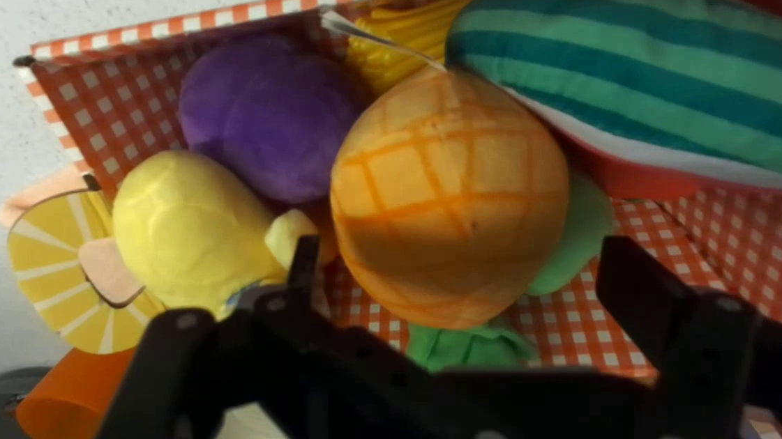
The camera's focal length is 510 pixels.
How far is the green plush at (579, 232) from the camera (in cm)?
22.7
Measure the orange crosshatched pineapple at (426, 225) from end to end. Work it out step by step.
True size ≈ 7.9 cm
Edge pixels: (374, 297), (517, 101)
Size in the image = √((517 − 374)² + (297 − 101)²) = 243 px
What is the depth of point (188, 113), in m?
0.202
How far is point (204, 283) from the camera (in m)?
0.192
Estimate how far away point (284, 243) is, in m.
0.194
